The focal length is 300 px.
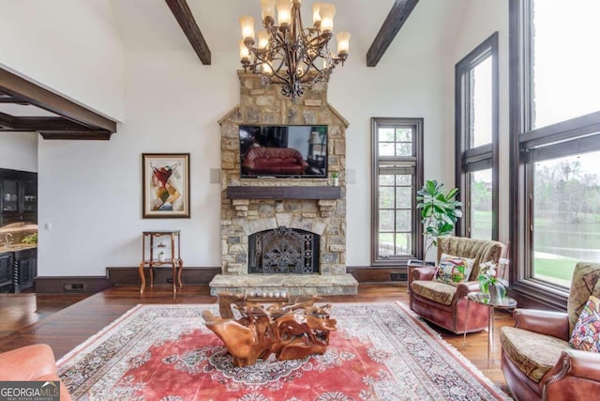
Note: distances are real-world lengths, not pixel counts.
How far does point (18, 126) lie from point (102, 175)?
133 cm

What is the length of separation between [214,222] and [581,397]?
4.69 m

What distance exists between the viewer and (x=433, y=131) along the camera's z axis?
528 centimetres

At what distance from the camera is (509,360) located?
2.14 meters

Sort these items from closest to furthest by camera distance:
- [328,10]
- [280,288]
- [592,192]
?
1. [328,10]
2. [592,192]
3. [280,288]

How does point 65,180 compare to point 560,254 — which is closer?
point 560,254

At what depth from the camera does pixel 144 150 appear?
16.7 feet

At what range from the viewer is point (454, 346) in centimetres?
301

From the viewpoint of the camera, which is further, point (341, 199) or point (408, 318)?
point (341, 199)

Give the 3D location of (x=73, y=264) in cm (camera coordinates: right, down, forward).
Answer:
(-387, 109, 506)

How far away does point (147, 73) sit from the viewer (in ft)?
16.7

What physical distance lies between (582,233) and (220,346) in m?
3.89

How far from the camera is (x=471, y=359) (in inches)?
109

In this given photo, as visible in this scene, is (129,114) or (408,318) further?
(129,114)

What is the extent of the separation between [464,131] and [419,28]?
187 cm

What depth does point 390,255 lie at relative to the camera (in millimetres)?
5297

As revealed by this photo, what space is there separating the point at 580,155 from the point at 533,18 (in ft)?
6.07

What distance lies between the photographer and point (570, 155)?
3.14 m

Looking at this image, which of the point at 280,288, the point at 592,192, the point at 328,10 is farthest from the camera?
the point at 280,288

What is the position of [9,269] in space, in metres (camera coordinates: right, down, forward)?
(-5.84, 1.38, 5.96)

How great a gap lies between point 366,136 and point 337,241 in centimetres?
190

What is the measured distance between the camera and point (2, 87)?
296 centimetres

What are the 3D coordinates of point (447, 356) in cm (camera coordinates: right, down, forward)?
(138, 146, 277)
